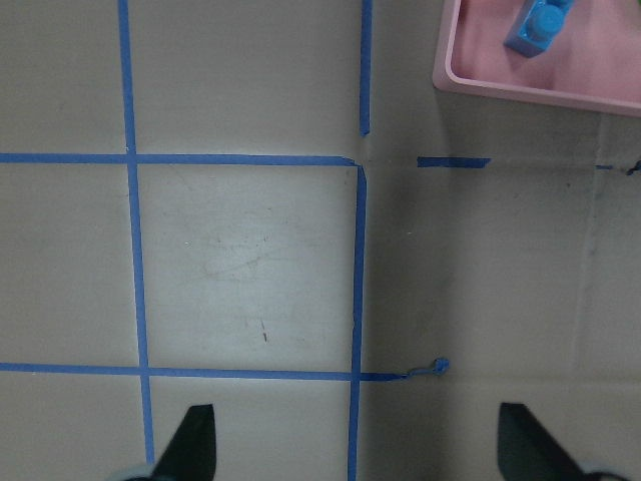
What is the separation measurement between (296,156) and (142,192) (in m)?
0.168

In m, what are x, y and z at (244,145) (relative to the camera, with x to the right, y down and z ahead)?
(-0.080, -0.099, 0.477)

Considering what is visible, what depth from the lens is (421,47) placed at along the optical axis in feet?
1.490

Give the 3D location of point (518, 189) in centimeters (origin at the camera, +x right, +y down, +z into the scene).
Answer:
(20.1, -5.4, 47.8)

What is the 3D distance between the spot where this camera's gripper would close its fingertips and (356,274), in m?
0.342

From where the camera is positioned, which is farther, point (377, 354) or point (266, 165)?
point (377, 354)

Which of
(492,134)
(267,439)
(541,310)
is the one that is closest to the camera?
(492,134)

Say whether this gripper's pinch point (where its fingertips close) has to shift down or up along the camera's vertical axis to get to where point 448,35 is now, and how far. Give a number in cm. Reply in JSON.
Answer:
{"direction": "up", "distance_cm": 23.1}

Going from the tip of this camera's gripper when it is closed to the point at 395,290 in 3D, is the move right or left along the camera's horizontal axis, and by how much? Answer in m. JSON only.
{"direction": "right", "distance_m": 0.065}

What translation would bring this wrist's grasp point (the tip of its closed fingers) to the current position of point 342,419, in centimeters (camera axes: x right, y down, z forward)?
(0.9, 14.6, 37.4)

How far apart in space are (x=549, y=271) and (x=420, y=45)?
0.884 ft

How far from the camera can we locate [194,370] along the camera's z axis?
52.7cm

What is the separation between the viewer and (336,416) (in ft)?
1.752

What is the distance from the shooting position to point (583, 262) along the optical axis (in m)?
0.491

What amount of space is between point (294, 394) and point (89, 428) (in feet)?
0.813

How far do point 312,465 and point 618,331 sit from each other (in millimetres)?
375

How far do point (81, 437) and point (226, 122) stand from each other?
0.407 metres

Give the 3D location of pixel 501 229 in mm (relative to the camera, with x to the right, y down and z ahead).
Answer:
(187, -13, 487)

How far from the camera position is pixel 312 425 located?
1.762ft

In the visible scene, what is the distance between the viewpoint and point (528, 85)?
45.6cm

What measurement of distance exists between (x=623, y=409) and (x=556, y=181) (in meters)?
0.274

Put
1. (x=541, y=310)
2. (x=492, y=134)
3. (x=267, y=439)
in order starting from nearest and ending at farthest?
(x=492, y=134), (x=541, y=310), (x=267, y=439)

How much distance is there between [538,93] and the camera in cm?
39.0

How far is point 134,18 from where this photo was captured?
456 mm

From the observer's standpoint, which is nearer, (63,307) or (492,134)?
(492,134)

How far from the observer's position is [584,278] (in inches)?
19.47

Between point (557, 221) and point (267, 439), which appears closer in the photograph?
point (557, 221)
